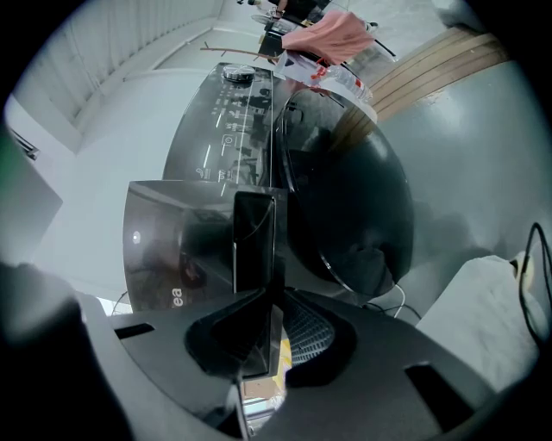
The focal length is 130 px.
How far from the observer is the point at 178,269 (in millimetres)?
95

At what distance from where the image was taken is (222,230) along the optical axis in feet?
0.335

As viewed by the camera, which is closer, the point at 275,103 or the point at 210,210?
the point at 210,210

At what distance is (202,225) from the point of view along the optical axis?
0.099m

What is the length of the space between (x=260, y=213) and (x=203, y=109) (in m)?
0.190

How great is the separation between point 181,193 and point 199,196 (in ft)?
0.058

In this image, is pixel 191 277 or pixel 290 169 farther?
pixel 290 169

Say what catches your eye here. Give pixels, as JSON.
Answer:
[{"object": "round door", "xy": [354, 198]}]

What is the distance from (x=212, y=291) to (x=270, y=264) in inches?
2.20

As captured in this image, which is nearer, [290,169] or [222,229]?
[222,229]

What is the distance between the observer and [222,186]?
10.3 centimetres

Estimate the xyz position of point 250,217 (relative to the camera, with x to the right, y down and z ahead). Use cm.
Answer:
(-2.2, -0.4, 10.6)

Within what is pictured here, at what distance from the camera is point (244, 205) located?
0.345 ft

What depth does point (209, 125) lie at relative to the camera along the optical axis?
0.139 metres

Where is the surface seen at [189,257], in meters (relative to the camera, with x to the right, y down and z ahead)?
(-0.074, 0.030, 0.097)

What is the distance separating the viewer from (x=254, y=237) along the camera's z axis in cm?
10.5

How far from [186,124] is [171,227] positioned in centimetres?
15.5

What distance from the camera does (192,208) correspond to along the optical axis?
9.8 centimetres
